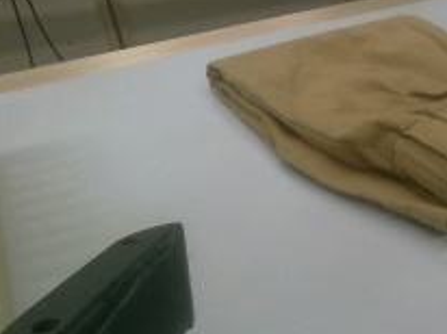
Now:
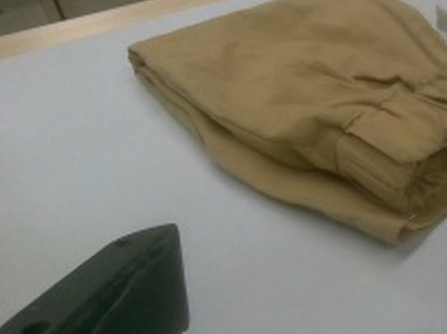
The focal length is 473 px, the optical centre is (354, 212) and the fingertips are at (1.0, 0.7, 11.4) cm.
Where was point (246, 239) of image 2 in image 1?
[311, 224]
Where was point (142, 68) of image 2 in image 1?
[218, 82]
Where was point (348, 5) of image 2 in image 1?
[400, 35]
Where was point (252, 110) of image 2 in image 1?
[319, 116]
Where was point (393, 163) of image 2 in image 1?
[446, 160]
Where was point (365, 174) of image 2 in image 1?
[420, 170]
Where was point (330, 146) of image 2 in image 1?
[389, 146]
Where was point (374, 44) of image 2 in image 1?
[423, 68]
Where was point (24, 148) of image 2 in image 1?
[116, 144]
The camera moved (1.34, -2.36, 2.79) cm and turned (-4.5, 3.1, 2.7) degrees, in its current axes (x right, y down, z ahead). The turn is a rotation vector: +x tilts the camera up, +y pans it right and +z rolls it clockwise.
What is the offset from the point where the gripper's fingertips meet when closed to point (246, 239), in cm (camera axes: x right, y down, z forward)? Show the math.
Same point in image 1: (311, 224)
Lens distortion: small
Corrected for the turn = (311, 224) rotated by (4.5, -3.1, -2.7) degrees = (285, 189)
Shift in y = 189 - 239 = -50 px
Pixels from centre = 189 - 212 = -23 px
Depth = (focal length · move down - pixels from centre · move ahead) / shift = (473 · (-2.36) - (-23) · 2.79) / (-50) = (-1116.28 - (-64.17)) / (-50) = -1052.11 / (-50) = 21.0 cm
Right of the camera = (x - centre x) · depth / focal length = (246 - 354) · 21.0 / 473 = -4.8 cm
Down from the camera = (y - centre y) · depth / focal length = (239 - 212) · 21.0 / 473 = 1.2 cm
From the fingertips = (right, down, depth) - fingertips = (-4.8, 1.2, 21.0) - (1.0, 0.7, 11.4) = (-5.8, 0.5, 9.6) cm
Would the fingertips close on that exact spot? no
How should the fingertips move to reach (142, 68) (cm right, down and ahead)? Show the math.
Same point in image 1: (218, 82)
Lens distortion: small
Corrected for the turn = (218, 82) rotated by (4.5, -3.1, -2.7) degrees = (179, 46)
Shift in x = 179 - 142 = 37 px
Pixels from centre = 179 - 354 = -175 px
Depth = (focal length · move right - pixels from centre · move ahead) / shift = (473 · 1.34 - (-175) · 2.79) / 37 = (633.82 - (-488.25)) / 37 = 1122.07 / 37 = 30.3 cm
Right of the camera = (x - centre x) · depth / focal length = (142 - 354) · 30.3 / 473 = -13.6 cm
Down from the camera = (y - centre y) · depth / focal length = (68 - 212) · 30.3 / 473 = -9.2 cm
From the fingertips = (right, down, depth) - fingertips = (-13.6, -9.2, 30.3) - (1.0, 0.7, 11.4) = (-14.6, -9.9, 18.9) cm
Would the fingertips close on that exact spot? no
